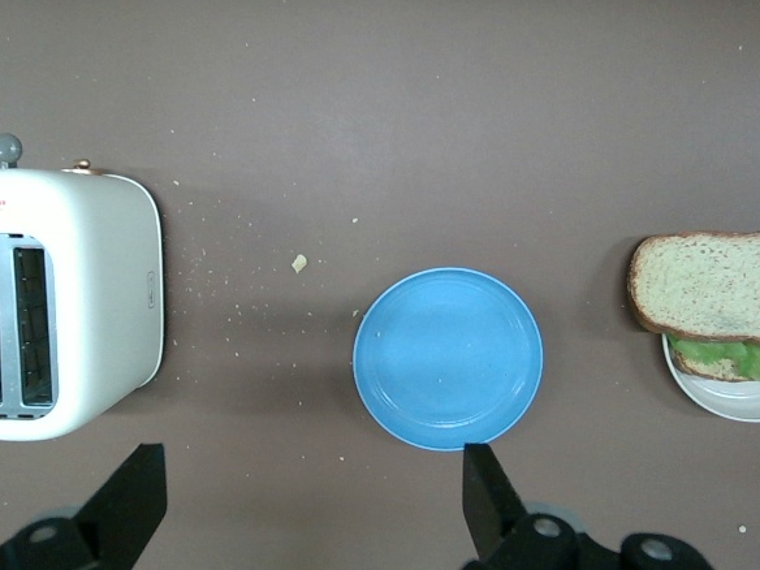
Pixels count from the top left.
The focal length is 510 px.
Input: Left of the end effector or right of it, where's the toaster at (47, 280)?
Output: left
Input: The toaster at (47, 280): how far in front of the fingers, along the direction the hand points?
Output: ~22.9 cm
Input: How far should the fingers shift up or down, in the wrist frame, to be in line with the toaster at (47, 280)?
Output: 2.9 cm up
